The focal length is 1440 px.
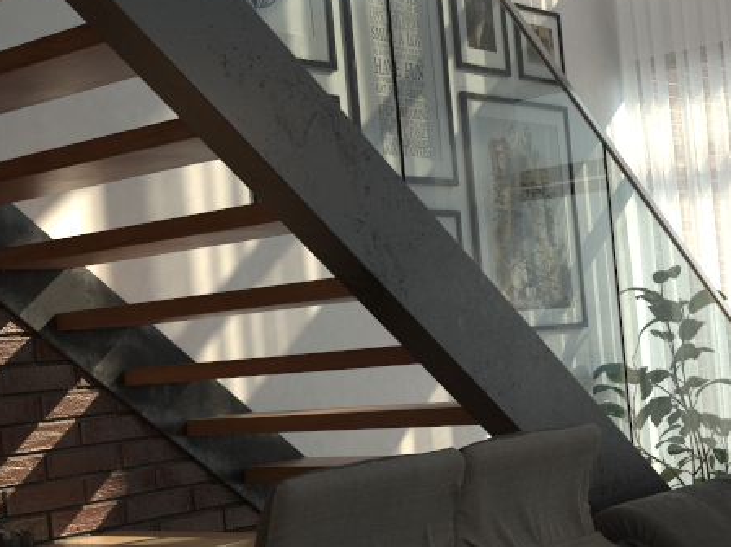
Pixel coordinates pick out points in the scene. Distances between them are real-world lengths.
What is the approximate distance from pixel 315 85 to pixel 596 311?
4.54 ft

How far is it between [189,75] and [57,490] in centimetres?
163

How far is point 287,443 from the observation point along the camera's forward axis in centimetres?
481

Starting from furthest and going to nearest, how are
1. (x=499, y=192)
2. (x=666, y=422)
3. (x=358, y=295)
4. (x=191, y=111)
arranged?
(x=666, y=422) → (x=499, y=192) → (x=358, y=295) → (x=191, y=111)

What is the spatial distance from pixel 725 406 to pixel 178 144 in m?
2.43

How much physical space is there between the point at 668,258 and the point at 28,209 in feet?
6.46

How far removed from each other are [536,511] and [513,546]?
141 millimetres

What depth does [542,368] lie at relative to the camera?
380cm

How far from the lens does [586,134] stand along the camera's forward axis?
4233 millimetres

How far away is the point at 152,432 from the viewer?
432 centimetres

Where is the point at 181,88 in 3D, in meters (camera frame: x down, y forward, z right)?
(-0.36, 2.83, -0.36)

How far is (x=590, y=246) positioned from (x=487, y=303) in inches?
26.4

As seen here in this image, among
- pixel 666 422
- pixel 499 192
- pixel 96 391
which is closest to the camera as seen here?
pixel 499 192

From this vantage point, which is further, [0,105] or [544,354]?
[544,354]

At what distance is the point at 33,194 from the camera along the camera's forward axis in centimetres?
369

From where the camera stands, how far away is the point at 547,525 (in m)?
3.52

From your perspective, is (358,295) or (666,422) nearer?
(358,295)

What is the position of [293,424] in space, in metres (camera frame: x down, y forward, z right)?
(0.44, 4.18, -0.21)

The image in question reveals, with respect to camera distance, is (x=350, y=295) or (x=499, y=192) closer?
(x=350, y=295)

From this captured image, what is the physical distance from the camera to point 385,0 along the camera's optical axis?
11.4 ft

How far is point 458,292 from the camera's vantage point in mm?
3513

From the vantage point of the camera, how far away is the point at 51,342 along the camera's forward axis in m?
4.00

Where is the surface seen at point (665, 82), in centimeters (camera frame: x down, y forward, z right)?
(-88, 686, 136)
